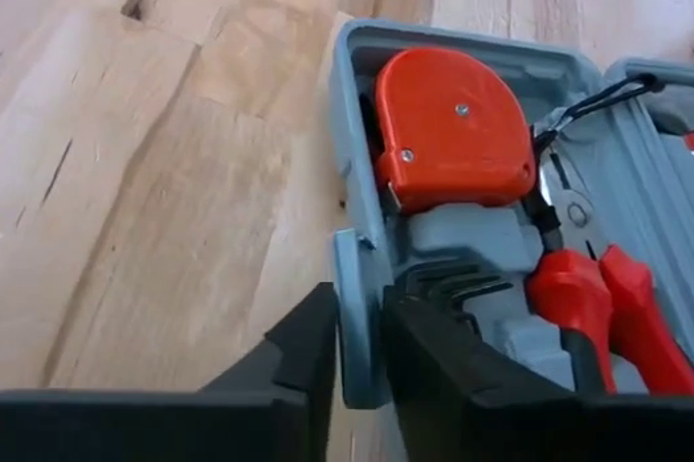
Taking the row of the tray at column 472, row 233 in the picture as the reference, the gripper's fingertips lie below it.
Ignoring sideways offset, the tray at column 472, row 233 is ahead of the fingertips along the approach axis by 2.9 cm.
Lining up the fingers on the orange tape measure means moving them 3.4 cm to the right and 3.9 cm up.
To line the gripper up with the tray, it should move 3.9 cm to the right and 0.8 cm up.
